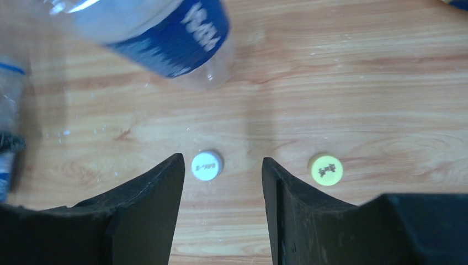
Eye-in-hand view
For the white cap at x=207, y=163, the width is 3 cm.
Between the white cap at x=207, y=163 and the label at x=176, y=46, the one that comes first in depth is the label.
